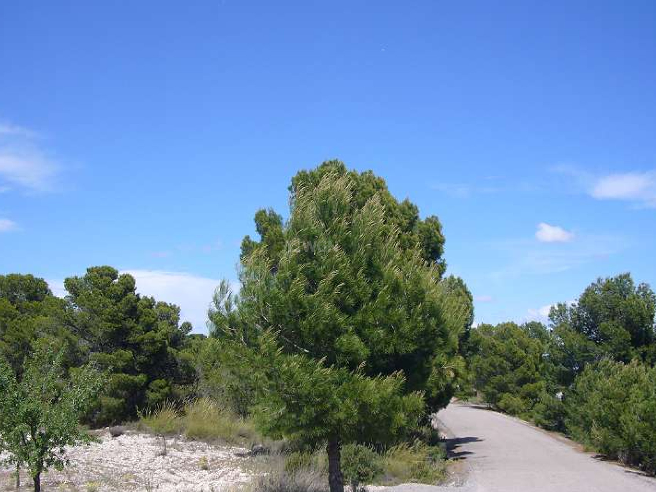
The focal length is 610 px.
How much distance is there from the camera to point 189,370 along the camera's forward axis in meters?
31.5

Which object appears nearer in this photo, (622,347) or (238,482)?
(238,482)

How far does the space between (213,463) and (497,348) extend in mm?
30750

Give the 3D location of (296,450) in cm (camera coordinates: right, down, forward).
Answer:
(-90, 573, 1698)

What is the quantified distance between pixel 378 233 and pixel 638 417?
1307cm

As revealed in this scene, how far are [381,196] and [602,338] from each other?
1547 centimetres

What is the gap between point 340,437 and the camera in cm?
1163

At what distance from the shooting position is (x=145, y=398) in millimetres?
29054

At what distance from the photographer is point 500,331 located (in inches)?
1951

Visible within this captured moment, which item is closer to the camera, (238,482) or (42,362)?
(42,362)

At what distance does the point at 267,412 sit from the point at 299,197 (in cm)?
449

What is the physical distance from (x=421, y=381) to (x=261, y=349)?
3.60 meters

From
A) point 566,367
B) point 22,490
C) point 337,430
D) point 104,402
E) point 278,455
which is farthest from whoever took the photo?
point 566,367

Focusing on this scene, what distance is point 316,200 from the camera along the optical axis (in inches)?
491

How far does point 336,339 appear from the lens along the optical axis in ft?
37.2

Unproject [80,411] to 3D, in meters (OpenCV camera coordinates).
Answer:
(-4.89, 3.27, 11.88)

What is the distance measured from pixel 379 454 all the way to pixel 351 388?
8.74 meters

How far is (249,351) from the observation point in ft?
38.5

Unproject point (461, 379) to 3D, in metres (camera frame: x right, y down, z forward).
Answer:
(5.48, 5.50, 25.13)

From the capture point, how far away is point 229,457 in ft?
73.5

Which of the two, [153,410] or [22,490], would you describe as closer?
[22,490]

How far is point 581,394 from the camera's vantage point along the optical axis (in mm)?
28153

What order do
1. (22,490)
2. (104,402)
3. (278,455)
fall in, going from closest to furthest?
(22,490)
(278,455)
(104,402)
